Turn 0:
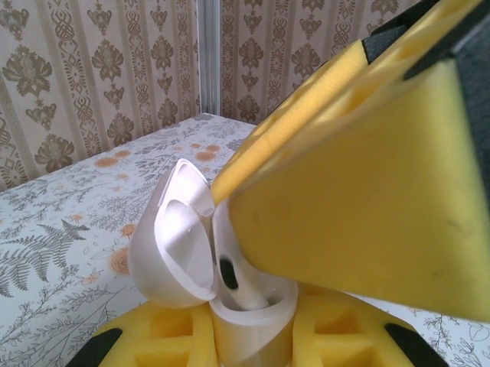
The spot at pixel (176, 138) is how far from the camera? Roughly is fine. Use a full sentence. The spot at pixel (176, 138) is at a depth of 652 mm.
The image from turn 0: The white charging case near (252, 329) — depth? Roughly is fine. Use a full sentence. The camera is separated from the white charging case near (252, 329) by 61 mm.
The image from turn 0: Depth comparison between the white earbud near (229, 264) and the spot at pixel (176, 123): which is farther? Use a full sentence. Between the white earbud near (229, 264) and the spot at pixel (176, 123), the greater distance from the camera belongs to the spot at pixel (176, 123).
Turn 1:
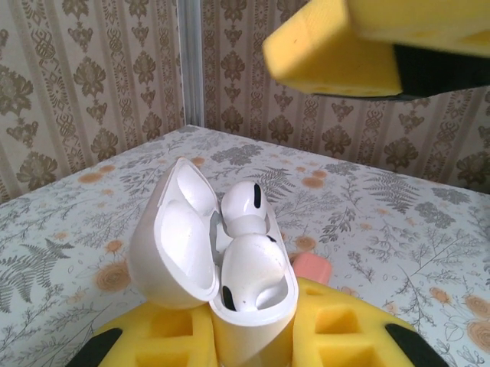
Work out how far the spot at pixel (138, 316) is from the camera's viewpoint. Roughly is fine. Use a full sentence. The camera's distance to the spot at pixel (138, 316) comes out to 67 mm.
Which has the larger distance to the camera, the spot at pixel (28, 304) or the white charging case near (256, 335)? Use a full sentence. Comparing the spot at pixel (28, 304) with the white charging case near (256, 335), the object at greater depth is the spot at pixel (28, 304).
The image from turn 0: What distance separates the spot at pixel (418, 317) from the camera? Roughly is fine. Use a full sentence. The camera's distance to the spot at pixel (418, 317) comes out to 296 mm.
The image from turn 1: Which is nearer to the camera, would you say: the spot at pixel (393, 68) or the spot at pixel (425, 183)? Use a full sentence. Of the spot at pixel (393, 68) and the spot at pixel (425, 183), the camera is closer to the spot at pixel (393, 68).
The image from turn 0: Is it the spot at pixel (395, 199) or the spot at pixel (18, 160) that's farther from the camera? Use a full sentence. Checking the spot at pixel (395, 199) against the spot at pixel (18, 160), the farther from the camera turns out to be the spot at pixel (18, 160).
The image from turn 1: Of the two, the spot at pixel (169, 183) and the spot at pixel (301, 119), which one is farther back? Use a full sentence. In terms of distance to the camera, between the spot at pixel (169, 183) and the spot at pixel (301, 119) the larger belongs to the spot at pixel (301, 119).
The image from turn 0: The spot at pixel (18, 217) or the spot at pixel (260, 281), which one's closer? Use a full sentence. Between the spot at pixel (18, 217) and the spot at pixel (260, 281), the nearer to the camera turns out to be the spot at pixel (260, 281).
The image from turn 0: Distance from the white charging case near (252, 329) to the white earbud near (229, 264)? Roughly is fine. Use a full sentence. As the crow flies, the white earbud near (229, 264) to the white charging case near (252, 329) is 14 mm.
